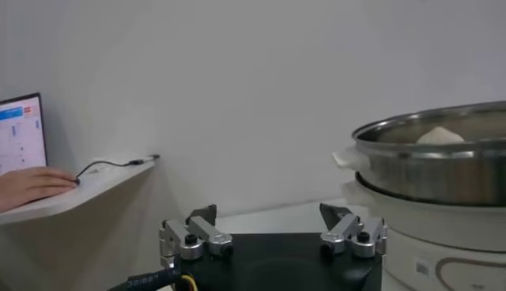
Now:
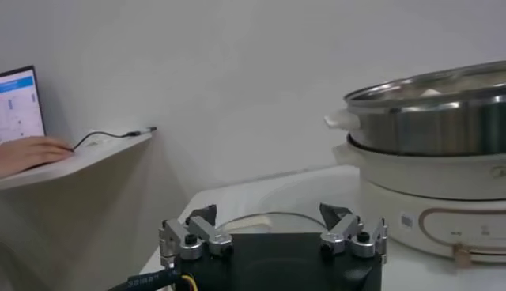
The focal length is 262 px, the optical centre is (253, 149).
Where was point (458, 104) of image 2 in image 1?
[472, 154]
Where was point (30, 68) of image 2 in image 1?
[36, 95]
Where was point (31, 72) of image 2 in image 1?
[36, 99]
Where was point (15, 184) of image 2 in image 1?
[13, 220]
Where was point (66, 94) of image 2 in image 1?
[70, 121]
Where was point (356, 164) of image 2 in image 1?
[366, 205]
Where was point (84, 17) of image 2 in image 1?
[92, 47]
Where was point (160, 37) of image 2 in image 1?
[166, 67]
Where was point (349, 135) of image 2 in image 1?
[358, 173]
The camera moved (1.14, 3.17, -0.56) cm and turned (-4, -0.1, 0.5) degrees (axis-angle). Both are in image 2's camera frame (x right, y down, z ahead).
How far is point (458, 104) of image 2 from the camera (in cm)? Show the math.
Same point in image 1: (472, 154)
Lens distortion: small
With the camera's turn undone = (472, 154) rotated by (4, 0.1, -0.5) degrees = (473, 134)
Parallax in y = 134 - 104 = 30 px
Pixels from centre = 134 - 149 = -15 px
Depth = (focal length · move down - pixels from centre · move ahead) / parallax = (262 · 3.17 - (-15) · (-0.56)) / 30 = (830.54 - 8.4) / 30 = 822.14 / 30 = 27.4 cm
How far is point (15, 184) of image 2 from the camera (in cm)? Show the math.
Same point in image 1: (13, 220)
Lens distortion: small
With the camera's turn undone = (13, 220) rotated by (4, 0.1, -0.5) degrees = (18, 203)
Parallax in y = 203 - 184 = 19 px
Pixels from centre = 203 - 149 = 54 px
Depth = (focal length · move down - pixels from centre · move ahead) / parallax = (262 · 3.17 - 54 · (-0.56)) / 19 = (830.54 - (-30.24)) / 19 = 860.78 / 19 = 45.3 cm
